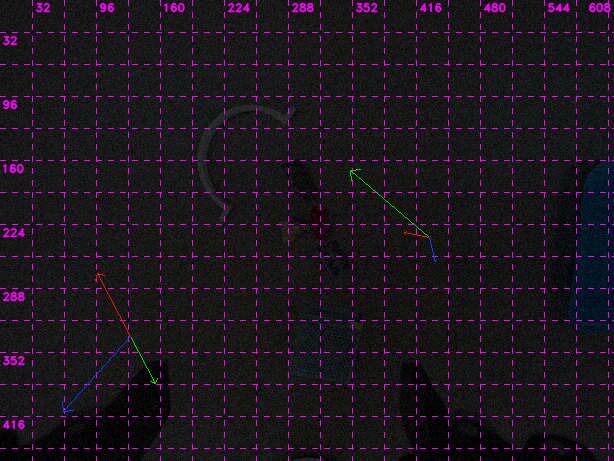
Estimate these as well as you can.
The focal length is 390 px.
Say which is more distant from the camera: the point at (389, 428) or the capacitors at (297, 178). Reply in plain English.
That's the point at (389, 428).
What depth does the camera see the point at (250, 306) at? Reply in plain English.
That's 647 mm.
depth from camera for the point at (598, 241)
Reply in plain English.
I'd say 594 mm.
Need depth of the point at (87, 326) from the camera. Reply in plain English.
Depth: 666 mm.
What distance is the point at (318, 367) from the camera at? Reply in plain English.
The depth is 623 mm.
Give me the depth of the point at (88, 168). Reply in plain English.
I'd say 608 mm.
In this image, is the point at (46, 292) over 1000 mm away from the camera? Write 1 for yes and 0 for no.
0
